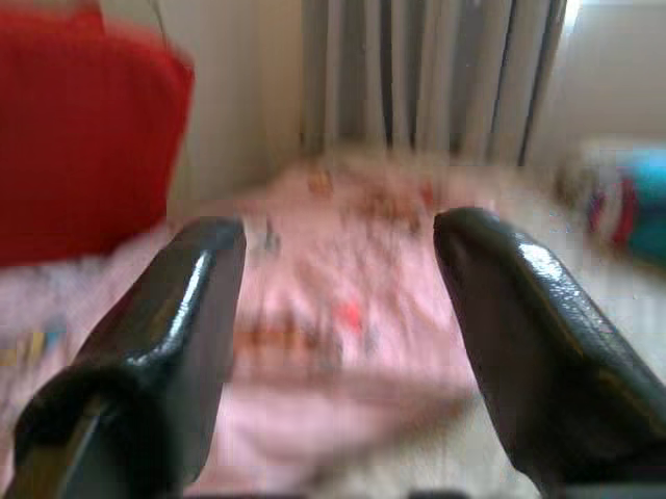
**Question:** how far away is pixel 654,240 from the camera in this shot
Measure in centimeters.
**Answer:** 86.6 cm

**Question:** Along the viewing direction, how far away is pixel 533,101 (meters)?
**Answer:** 1.284 m

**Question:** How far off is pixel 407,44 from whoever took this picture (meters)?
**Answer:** 1.322 m

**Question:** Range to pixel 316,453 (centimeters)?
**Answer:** 45.2 cm

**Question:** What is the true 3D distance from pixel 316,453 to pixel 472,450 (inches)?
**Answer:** 7.7 in

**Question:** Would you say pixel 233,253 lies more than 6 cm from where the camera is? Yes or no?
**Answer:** yes

